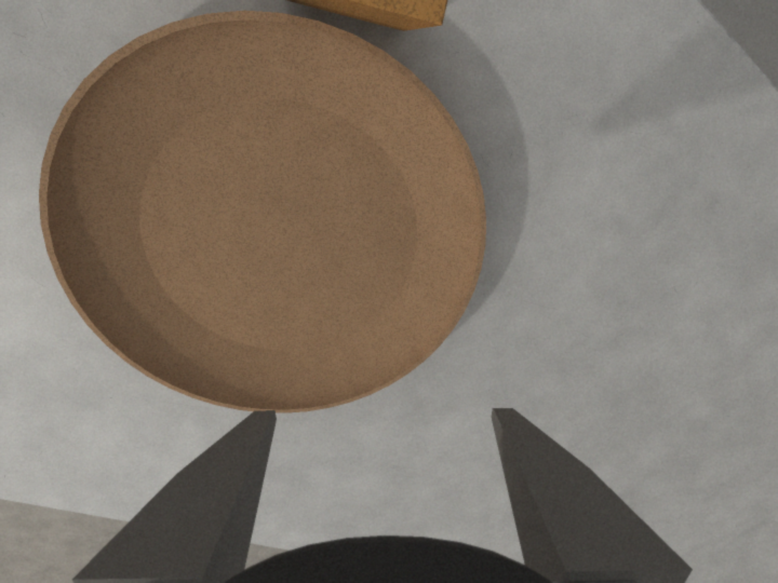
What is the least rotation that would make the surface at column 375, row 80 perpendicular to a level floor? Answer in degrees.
54
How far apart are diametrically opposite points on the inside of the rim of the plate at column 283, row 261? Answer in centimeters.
23.2
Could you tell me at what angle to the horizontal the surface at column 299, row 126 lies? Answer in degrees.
0
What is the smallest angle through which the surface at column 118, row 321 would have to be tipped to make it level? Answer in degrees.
41
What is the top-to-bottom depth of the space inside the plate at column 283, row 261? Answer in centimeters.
2.4
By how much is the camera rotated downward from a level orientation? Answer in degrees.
59
